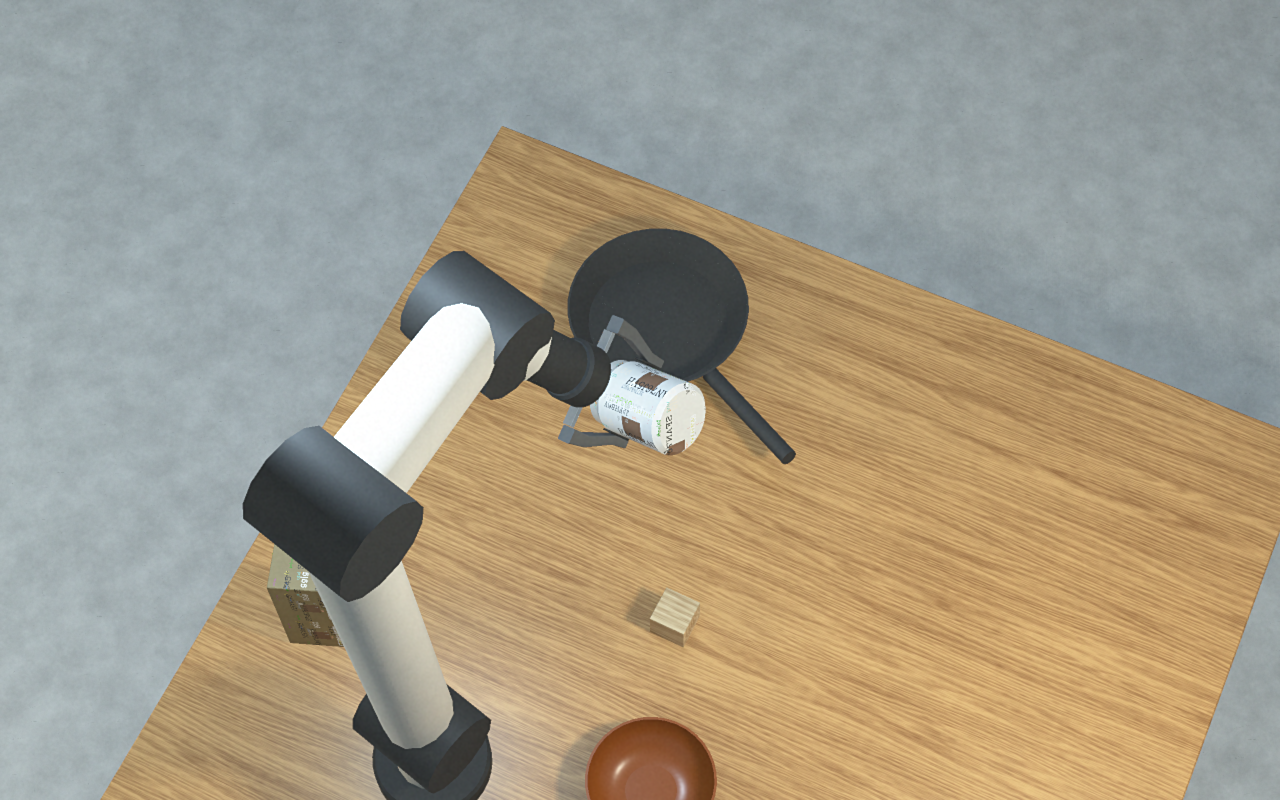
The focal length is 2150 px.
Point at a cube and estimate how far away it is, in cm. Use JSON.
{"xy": [674, 617], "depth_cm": 263.9}
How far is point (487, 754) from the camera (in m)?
2.57
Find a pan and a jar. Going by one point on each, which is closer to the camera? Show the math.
Pan: at (671, 310), depth ≈ 288.5 cm
Jar: at (651, 407), depth ≈ 238.0 cm
Compare the depths: 238.0 < 288.5
Closer: jar
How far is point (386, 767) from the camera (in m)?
2.57
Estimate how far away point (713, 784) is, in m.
2.55
